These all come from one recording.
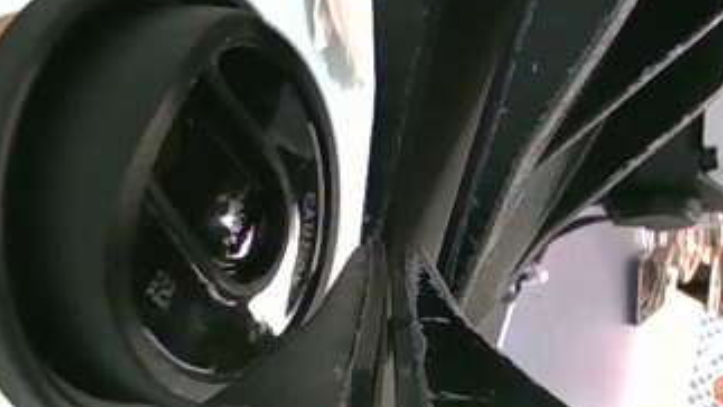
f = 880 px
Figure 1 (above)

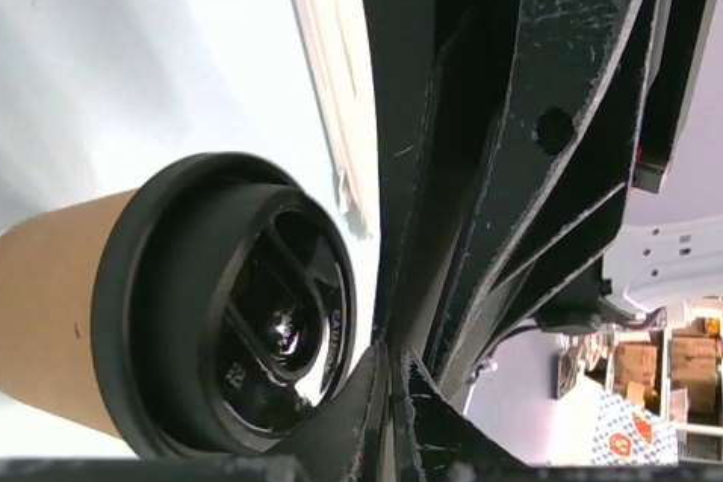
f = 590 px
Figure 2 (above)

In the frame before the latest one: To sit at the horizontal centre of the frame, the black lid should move right.
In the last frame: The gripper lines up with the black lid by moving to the left.
